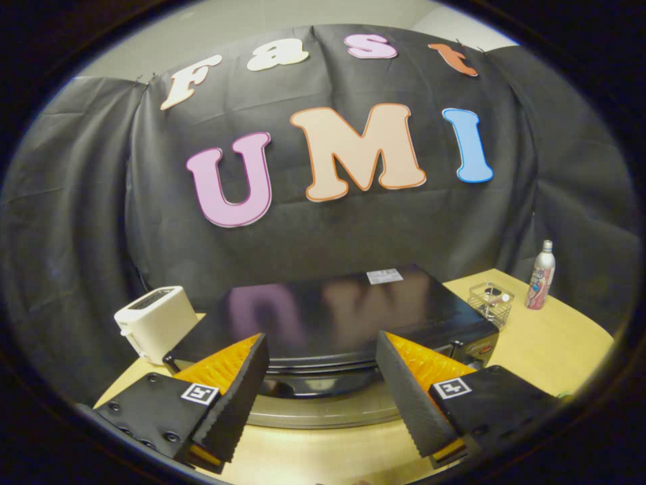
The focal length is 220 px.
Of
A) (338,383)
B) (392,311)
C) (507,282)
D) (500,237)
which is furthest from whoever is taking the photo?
(500,237)

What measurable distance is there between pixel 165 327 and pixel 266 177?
0.53 meters

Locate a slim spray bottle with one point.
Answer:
(541, 275)

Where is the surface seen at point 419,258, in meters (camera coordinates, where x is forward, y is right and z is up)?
(0.654, 0.307, -0.055)

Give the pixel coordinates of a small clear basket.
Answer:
(490, 302)

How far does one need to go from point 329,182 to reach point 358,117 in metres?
0.26

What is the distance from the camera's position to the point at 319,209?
24.55 inches

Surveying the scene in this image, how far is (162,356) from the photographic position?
328 mm

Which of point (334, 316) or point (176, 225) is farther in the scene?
point (176, 225)

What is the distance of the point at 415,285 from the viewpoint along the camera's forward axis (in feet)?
0.90

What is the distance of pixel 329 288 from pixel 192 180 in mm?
624

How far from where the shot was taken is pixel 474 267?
0.66 m

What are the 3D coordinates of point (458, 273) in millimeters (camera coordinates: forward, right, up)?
(664, 476, -121)

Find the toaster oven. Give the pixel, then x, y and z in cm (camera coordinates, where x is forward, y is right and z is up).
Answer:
[325,316], at (23.0, 0.2, -9.3)

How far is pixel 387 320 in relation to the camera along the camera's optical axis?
0.20 meters

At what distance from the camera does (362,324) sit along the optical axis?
0.20m

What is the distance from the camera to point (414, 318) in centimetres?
19.5

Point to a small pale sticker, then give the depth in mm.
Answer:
(383, 276), 327 mm

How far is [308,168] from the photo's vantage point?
59.7 cm

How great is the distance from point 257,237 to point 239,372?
0.59 metres

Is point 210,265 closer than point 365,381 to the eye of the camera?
No

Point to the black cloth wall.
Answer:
[63, 236]

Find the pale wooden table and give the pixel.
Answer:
(561,344)
